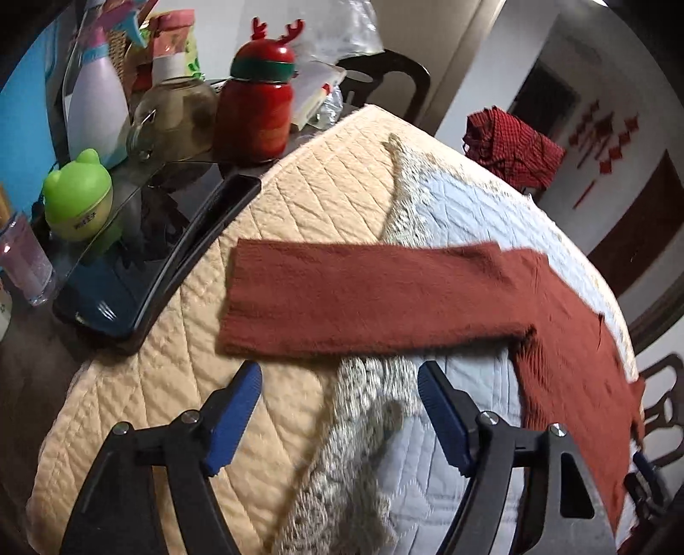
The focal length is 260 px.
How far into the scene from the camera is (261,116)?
0.193 metres

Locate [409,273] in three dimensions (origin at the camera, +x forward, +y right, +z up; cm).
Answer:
(16.7, 4.7, 1.4)

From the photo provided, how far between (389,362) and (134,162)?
281mm

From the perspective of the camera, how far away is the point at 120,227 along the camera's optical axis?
122mm

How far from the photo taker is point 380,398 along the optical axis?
0.398ft

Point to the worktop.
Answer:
(26, 367)

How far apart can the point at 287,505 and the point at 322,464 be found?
2.6 centimetres

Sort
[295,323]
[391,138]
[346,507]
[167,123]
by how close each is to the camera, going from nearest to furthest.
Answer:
1. [346,507]
2. [295,323]
3. [167,123]
4. [391,138]

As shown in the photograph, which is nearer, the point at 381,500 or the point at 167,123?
the point at 381,500

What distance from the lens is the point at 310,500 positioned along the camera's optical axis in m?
0.083

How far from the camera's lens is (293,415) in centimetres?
10.9

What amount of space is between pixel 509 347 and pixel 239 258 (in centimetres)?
20.2

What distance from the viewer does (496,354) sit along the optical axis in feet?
0.533

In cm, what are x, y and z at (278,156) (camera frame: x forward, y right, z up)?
(24.2, -6.1, 14.3)

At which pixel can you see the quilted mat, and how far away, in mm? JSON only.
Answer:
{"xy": [274, 205], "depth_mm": 193}

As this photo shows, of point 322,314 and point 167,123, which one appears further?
point 167,123

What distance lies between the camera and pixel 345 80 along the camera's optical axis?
0.555 meters

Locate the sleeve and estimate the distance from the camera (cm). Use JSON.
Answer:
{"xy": [364, 299], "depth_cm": 14.9}

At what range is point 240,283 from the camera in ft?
0.455

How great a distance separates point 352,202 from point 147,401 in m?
0.216
